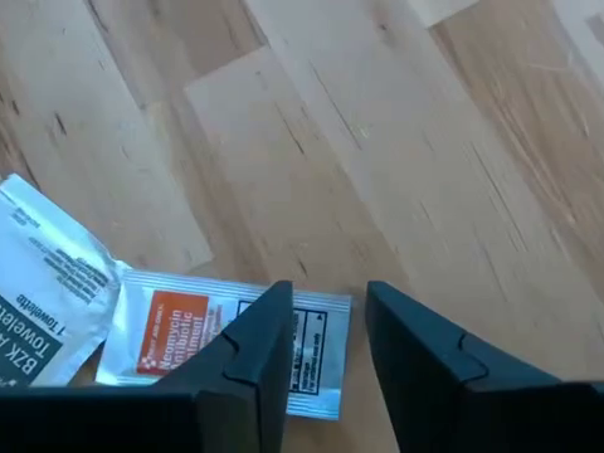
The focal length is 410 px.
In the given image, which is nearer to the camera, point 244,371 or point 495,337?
point 244,371

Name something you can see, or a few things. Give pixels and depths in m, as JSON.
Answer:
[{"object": "white-and-green towelette packet", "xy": [5, 302], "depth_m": 0.100}, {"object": "orange label", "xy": [174, 332], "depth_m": 0.101}]

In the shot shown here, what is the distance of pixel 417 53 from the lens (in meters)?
0.111

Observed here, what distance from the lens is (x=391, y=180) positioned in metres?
0.106

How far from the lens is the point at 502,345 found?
10.0 cm

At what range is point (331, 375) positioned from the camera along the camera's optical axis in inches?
3.91

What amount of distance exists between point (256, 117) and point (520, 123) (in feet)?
0.230

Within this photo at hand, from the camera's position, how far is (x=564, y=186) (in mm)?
106

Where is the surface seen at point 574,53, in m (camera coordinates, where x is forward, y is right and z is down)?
(0.110, 0.074, -0.047)

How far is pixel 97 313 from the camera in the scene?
101 mm

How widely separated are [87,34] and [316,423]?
121 millimetres

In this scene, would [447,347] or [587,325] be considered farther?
[587,325]

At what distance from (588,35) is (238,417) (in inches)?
5.12

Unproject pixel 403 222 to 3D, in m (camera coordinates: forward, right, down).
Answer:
(0.105, 0.026, -0.001)

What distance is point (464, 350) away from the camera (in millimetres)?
67

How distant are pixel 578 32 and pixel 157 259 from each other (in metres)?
0.128

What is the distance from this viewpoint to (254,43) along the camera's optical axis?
11.1 cm

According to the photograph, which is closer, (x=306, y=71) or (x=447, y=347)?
(x=447, y=347)
